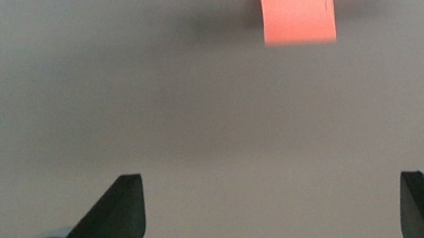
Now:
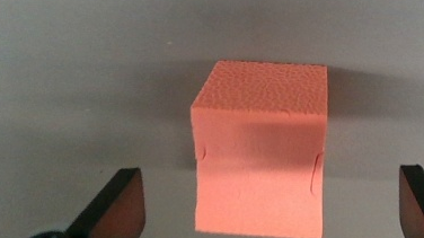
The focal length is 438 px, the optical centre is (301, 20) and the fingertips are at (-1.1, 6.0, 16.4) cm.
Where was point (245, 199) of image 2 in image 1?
[293, 20]
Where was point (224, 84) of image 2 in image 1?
out of view
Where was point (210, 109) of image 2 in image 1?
out of view
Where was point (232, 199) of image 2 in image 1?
[286, 21]
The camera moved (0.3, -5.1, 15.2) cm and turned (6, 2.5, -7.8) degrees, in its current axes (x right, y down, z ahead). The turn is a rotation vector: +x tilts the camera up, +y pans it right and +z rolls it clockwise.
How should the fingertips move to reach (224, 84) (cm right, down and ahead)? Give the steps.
Same point in image 1: out of view, so can't triangulate
Estimated depth ≈ 22.0 cm
Right of the camera = (x − centre x) × depth / focal length = (224 − 301) × 22.0 / 438 = -3.9 cm
Down from the camera = (y − centre y) × depth / focal length = (84 − 20) × 22.0 / 438 = 3.2 cm
Offset = (right, down, depth) − fingertips = (-3.9, 3.2, 22.0) − (-1.1, 6.0, 16.4) = (-2.8, -2.8, 5.6) cm
Between the fingers? no
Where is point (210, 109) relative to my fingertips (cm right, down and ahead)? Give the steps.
Same point in image 1: out of view, so can't triangulate
Estimated depth ≈ 19.5 cm
Right of the camera = (x − centre x) × depth / focal length = (210 − 301) × 19.5 / 438 = -4.1 cm
Down from the camera = (y − centre y) × depth / focal length = (109 − 20) × 19.5 / 438 = 4.0 cm
Offset = (right, down, depth) − fingertips = (-4.1, 4.0, 19.5) − (-1.1, 6.0, 16.4) = (-3.0, -2.0, 3.1) cm
Between the fingers? no
